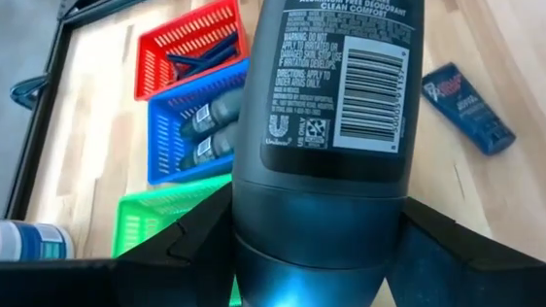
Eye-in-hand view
2 inches of clearance, enough for the navy tube located at 468,109? Answer yes or no. Yes
How far is the navy tube located at 468,109 from the dark grey deodorant bottle located at 337,109, in inches? Round it. About 11 inches
Figure out the length of the navy tube located at 468,109. In inches, please. Round it. About 4 inches
The dark grey deodorant bottle located at 337,109 and the navy tube located at 468,109: which is further from the camera? The navy tube
